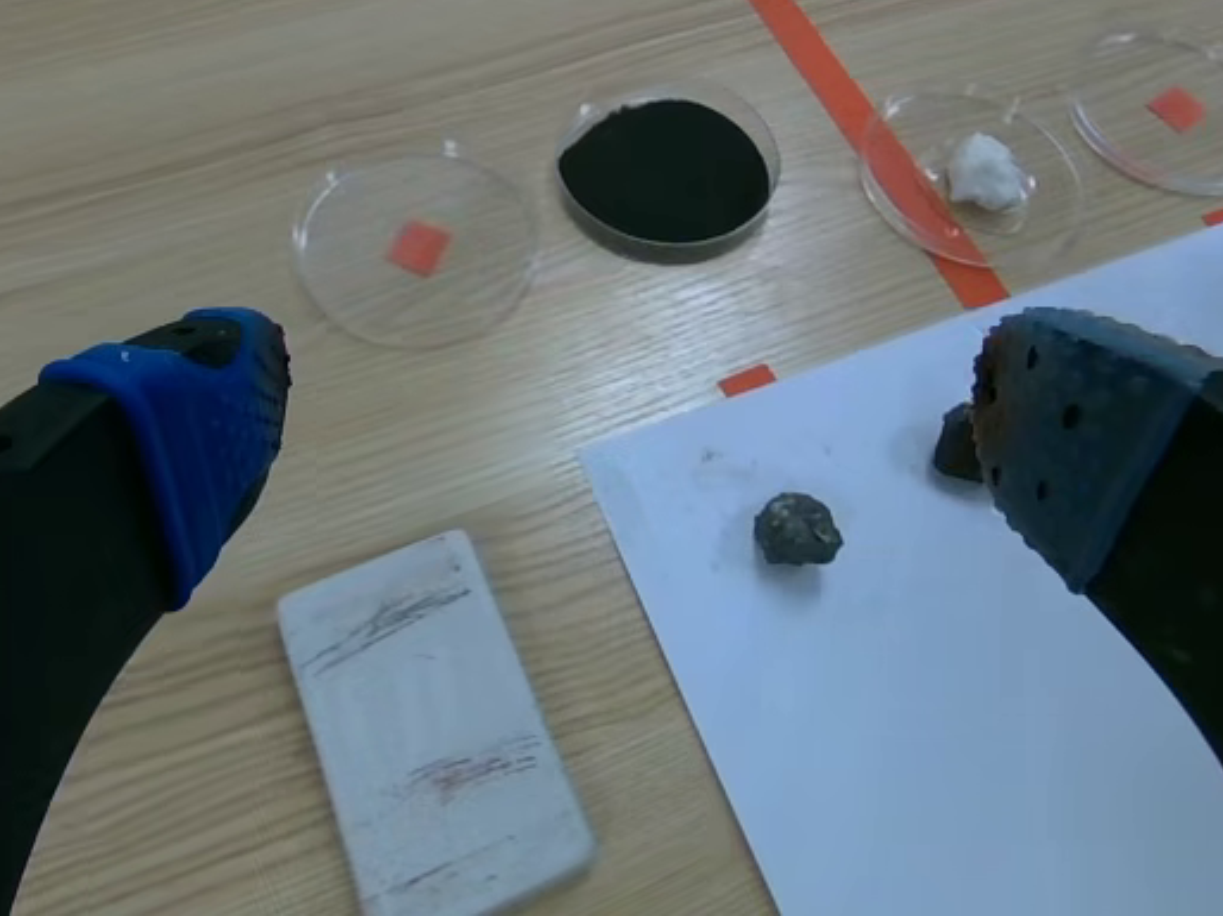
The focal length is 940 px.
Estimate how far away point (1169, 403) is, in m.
0.080
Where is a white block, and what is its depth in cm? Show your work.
Pixel: (431, 738)
Opposite edges: (323, 780), (533, 696)
Size in pixels = √((533 − 323)² + (780 − 696)²) = 226 px
True size ≈ 6.1 cm
Distance = focal length × true size ÷ size in pixels = 940 × 6.1 ÷ 226 = 25.4 cm
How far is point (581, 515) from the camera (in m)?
0.305
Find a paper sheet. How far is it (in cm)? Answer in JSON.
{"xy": [974, 729], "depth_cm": 27.5}
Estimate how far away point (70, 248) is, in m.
0.353
